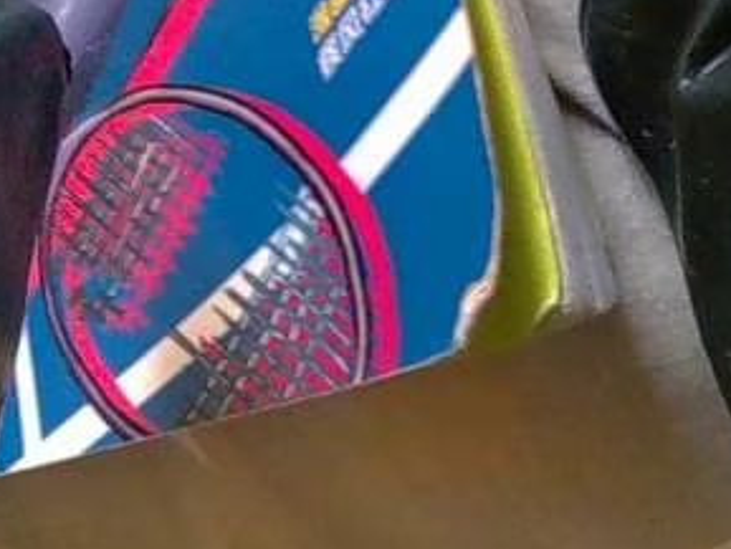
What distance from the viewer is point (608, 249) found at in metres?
0.104

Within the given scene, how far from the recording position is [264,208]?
110 millimetres

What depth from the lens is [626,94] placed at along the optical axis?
3.42 inches

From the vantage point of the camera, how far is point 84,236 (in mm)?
125

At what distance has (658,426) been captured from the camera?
0.352ft

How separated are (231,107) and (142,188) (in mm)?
17

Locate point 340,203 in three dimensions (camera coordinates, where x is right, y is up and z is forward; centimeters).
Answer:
(-0.3, 0.7, 10.3)

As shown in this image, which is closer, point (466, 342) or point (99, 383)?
point (466, 342)

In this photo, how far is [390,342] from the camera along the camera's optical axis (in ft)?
0.325

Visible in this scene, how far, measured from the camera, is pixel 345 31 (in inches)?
4.03

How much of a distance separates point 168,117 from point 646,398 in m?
0.061

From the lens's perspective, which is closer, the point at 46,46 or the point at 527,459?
the point at 46,46

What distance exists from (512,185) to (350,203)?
0.018 metres

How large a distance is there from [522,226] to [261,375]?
35 mm

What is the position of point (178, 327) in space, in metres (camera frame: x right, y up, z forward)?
(-0.022, -0.006, 0.118)

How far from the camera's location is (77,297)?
126mm

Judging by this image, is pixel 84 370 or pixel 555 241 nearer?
pixel 555 241

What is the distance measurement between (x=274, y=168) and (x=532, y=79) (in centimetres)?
2.9

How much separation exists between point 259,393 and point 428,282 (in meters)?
0.026

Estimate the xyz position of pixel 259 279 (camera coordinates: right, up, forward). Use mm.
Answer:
(-12, 0, 110)

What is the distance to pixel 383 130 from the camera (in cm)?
9.9
